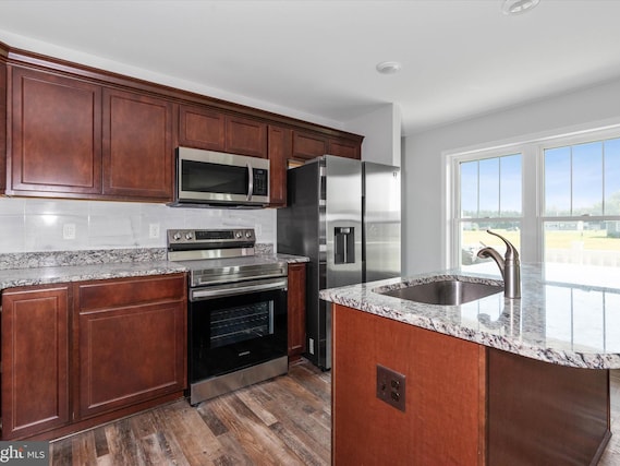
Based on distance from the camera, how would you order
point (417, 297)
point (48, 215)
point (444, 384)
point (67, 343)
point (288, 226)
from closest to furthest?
point (444, 384)
point (417, 297)
point (67, 343)
point (48, 215)
point (288, 226)

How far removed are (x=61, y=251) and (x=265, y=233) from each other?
5.23ft

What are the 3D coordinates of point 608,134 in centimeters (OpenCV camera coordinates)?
(265, -87, 287)

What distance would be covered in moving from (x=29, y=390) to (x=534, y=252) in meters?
4.10

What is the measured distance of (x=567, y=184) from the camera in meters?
3.15

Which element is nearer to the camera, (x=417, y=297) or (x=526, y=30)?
(x=417, y=297)

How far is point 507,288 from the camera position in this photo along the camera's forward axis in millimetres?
1197

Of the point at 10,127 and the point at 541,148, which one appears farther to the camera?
the point at 541,148

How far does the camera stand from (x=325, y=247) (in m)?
2.75

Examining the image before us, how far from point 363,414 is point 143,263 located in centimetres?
200

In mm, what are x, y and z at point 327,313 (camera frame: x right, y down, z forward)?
(150, 677, 2807)

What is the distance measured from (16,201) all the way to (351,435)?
251 cm

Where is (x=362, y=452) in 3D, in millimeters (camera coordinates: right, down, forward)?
(190, 791, 1202)

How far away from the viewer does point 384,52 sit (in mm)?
2356

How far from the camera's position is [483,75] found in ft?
8.82

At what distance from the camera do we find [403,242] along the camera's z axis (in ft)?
14.7

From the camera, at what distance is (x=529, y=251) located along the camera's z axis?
3364 millimetres

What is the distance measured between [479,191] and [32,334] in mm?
4119

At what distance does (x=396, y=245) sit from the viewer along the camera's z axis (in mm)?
3197

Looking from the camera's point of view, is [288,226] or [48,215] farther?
[288,226]

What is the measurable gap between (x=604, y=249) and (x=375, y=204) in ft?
6.92

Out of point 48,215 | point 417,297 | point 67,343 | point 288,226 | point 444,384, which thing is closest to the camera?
point 444,384

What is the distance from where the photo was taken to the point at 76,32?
2.18 meters
